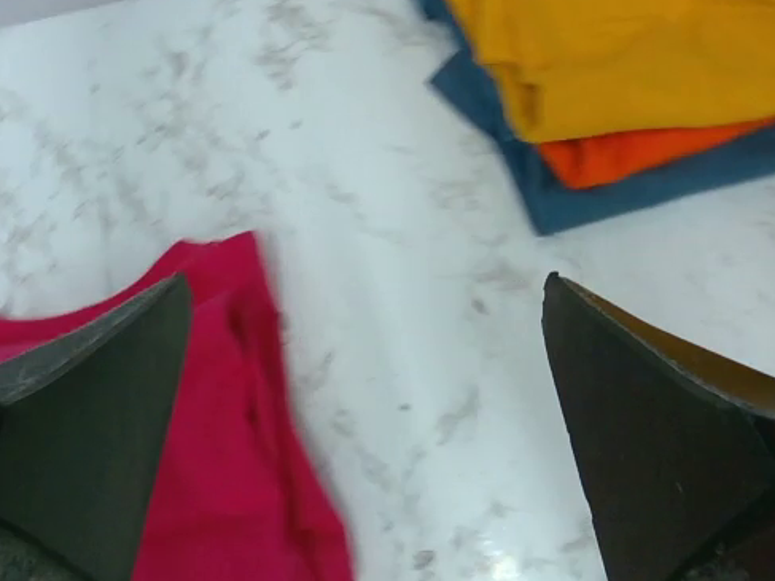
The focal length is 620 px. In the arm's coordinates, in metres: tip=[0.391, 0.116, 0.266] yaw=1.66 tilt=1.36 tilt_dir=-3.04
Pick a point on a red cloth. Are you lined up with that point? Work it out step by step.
Red cloth: pixel (242, 516)
Where the gripper would land if it went straight down: (394, 439)
Gap right in the image ≈ -0.080 m
Gap up in the image ≈ -0.042 m
Image right, in the arm's axes = (cos(yaw), sin(yaw)) = (cos(1.66), sin(1.66)) = (-0.089, 0.996)
Image up, in the arm's axes = (-sin(yaw), cos(yaw)) = (-0.996, -0.089)
Move = gap right × image right + gap up × image up = -0.080 × (-0.089, 0.996) + (-0.042) × (-0.996, -0.089) = (0.049, -0.076) m
New position = tip + move = (0.391, 0.116) + (0.049, -0.076) = (0.440, 0.040) m
Length of the move = √(0.049² + (-0.076)²) = 0.090 m
Lined up (within 0.02 m)? 0.090 ≥ 0.02, so no
